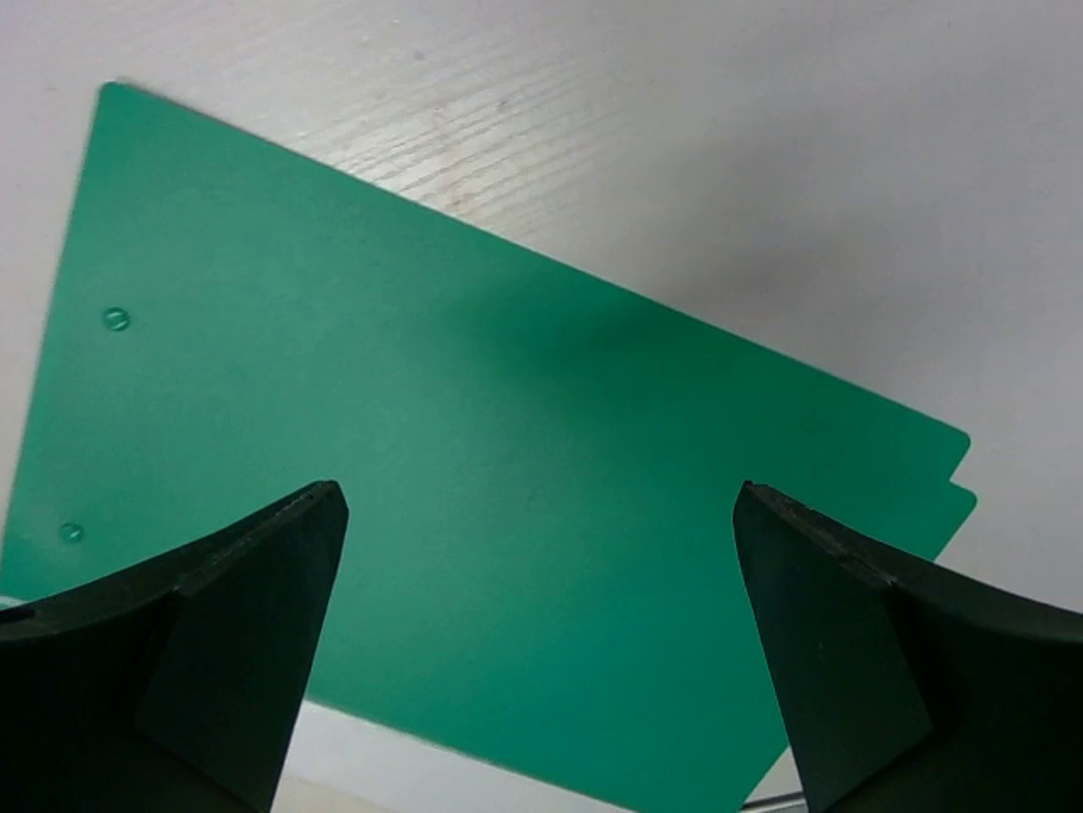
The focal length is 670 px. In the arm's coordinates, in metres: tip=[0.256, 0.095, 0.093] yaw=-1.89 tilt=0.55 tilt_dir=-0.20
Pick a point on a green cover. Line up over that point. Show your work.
Green cover: pixel (538, 439)
Where the gripper would land: (557, 387)
Gap right in the image ≈ -0.006 m
Gap up in the image ≈ -0.019 m
Image right, in the arm's axes = (cos(yaw), sin(yaw)) = (cos(-1.89), sin(-1.89)) = (-0.314, -0.949)
Image up, in the arm's axes = (-sin(yaw), cos(yaw)) = (0.949, -0.314)
Move = gap right * image right + gap up * image up = -0.006 * (-0.314, -0.949) + (-0.019) * (0.949, -0.314) = (-0.016, 0.012) m
Target = tip + move = (0.256, 0.095) + (-0.016, 0.012) = (0.240, 0.107) m
Distance to move = sqrt((-0.016)^2 + 0.012^2) = 0.02000 m
Lined up to begin with (within 0.02 m)? 0.02000 >= 0.02, so no
